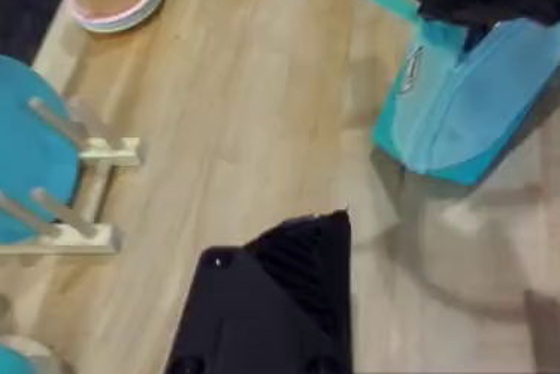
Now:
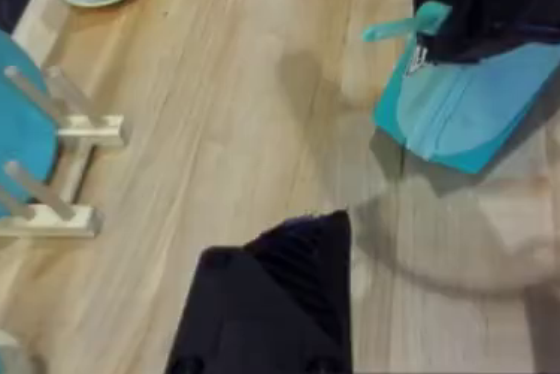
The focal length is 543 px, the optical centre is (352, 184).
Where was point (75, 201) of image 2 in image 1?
[96, 220]
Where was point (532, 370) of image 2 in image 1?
[531, 370]
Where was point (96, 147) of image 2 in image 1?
[115, 168]
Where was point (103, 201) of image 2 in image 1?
[122, 219]
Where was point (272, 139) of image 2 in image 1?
[279, 156]
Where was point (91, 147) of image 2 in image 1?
[110, 168]
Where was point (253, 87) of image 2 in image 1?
[260, 106]
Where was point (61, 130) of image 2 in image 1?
[83, 153]
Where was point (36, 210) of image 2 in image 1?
[61, 229]
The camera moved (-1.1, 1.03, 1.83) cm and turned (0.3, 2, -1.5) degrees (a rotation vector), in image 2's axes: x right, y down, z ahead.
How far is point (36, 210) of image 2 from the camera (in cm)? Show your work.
Match in image 1: (61, 229)
Lens distortion: small
With the camera's turn undone = (61, 229) rotated by (-0.3, -2, 1.5) degrees = (35, 225)
Parallax in y = 225 - 210 = 15 px
Pixels from centre = 225 - 184 = 41 px
Depth = (focal length * move down - pixels from centre * move ahead) / parallax = (543 * 1.03 - 41 * 1.83) / 15 = (559.29 - 75.03) / 15 = 484.26 / 15 = 32.3 cm
